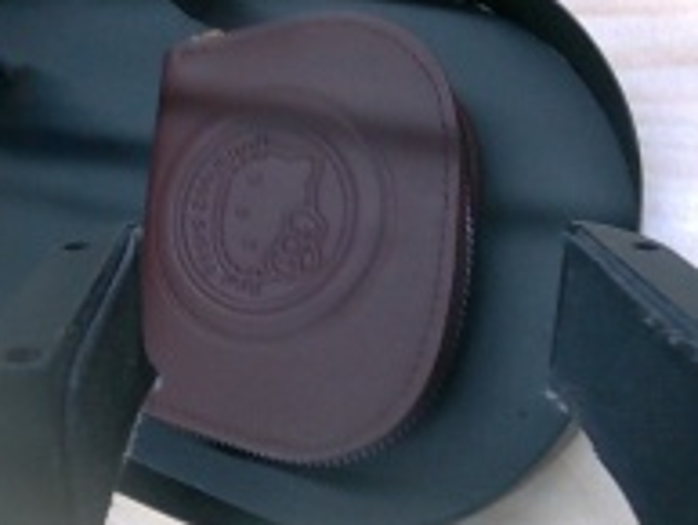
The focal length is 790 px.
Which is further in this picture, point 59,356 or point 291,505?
point 291,505

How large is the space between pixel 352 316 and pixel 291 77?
61mm

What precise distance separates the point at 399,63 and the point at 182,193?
63 millimetres

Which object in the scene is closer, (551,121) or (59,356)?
(59,356)

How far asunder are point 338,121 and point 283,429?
7.3 centimetres

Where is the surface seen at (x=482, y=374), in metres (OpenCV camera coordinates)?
(0.031, 0.027, 0.193)

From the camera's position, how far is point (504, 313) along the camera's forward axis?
0.638 ft

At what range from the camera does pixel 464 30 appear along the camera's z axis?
0.215 meters

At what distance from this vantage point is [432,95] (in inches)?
7.10

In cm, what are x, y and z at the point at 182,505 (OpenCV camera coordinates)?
(-4.4, 6.3, 20.4)

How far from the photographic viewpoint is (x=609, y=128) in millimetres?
195

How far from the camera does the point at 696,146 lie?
190mm

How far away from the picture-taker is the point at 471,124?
0.669 feet

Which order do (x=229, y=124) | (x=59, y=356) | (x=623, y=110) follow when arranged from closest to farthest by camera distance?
(x=59, y=356)
(x=623, y=110)
(x=229, y=124)

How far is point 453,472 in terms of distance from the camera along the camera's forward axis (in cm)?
19.1

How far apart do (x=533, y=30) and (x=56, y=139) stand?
15.8 centimetres

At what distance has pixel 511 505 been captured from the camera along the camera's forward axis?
0.185m

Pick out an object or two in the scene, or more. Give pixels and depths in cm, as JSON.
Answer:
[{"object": "black oval tray", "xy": [580, 103], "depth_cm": 19.9}]
